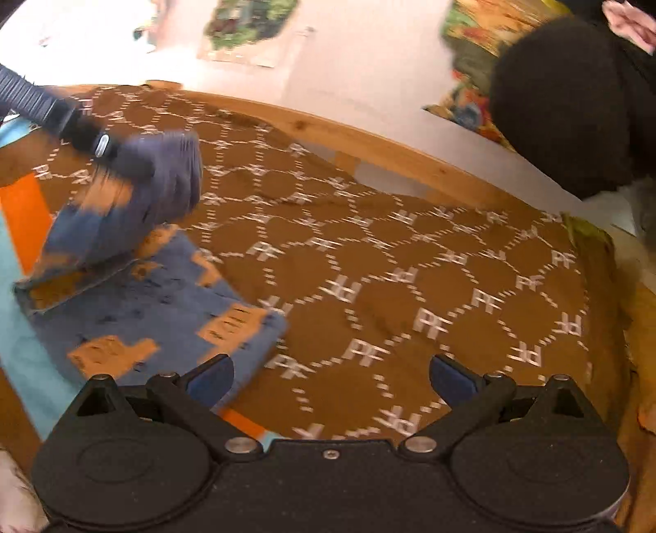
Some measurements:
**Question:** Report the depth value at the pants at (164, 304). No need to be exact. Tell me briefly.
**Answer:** 26 cm, roughly.

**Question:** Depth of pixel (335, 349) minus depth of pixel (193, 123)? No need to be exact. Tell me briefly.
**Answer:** Depth difference is -22 cm.

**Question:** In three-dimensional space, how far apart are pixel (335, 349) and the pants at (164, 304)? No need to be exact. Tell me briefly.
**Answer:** Around 17 cm, point to point.

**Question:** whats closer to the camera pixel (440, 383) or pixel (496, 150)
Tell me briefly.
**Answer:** Pretty sure it's pixel (440, 383).

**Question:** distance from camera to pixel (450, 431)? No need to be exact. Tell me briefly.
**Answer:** The depth is 6 cm.

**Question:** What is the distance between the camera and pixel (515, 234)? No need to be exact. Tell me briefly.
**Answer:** 39 cm, roughly.

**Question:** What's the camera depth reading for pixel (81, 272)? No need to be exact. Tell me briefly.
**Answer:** Estimated at 23 cm.

